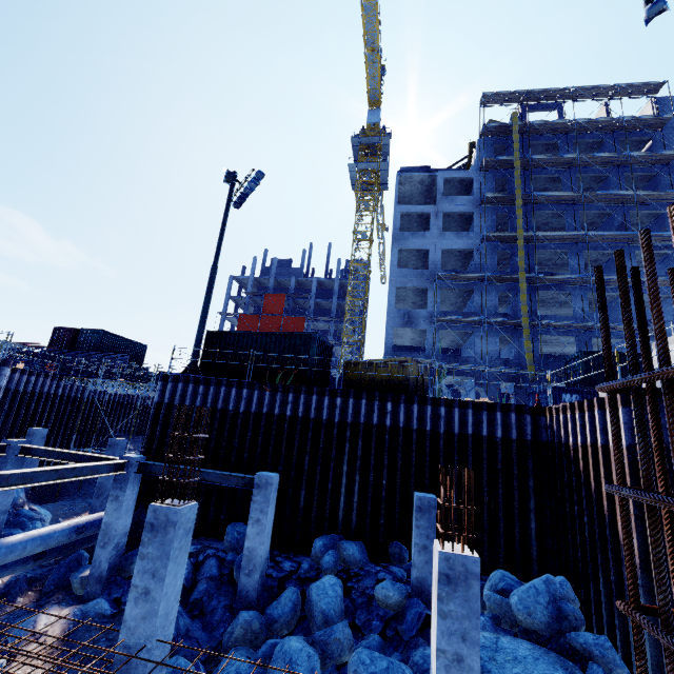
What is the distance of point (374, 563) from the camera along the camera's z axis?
36.4ft

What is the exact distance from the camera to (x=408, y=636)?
8531 mm

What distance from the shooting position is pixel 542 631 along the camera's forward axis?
766 cm

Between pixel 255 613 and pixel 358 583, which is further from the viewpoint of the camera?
pixel 358 583

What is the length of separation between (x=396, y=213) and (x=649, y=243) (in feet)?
114

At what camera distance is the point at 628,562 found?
1239mm

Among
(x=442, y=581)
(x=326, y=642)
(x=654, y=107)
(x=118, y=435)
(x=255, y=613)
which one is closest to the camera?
(x=442, y=581)

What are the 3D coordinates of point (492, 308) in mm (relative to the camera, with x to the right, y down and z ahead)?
(13576, -2531, 29453)

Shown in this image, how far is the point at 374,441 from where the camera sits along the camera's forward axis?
505 inches

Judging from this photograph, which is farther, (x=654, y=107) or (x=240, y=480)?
(x=654, y=107)

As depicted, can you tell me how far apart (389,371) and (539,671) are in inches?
389

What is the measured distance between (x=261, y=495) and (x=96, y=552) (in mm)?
5752

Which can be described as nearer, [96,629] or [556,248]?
[96,629]

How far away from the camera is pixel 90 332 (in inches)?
1265

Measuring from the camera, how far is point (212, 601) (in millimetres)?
9992

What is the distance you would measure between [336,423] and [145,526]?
8006mm

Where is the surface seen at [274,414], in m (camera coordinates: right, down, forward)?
(-2.55, 3.15, 13.73)

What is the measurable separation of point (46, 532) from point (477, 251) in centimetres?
3332

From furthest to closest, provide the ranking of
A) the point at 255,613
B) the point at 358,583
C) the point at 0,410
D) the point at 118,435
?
the point at 118,435 → the point at 0,410 → the point at 358,583 → the point at 255,613

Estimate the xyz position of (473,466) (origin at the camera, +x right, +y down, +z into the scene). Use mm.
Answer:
(4913, 4648, 12141)

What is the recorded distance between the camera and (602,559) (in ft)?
28.3

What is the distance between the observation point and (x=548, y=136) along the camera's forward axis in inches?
1310

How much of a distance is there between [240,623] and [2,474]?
266 inches
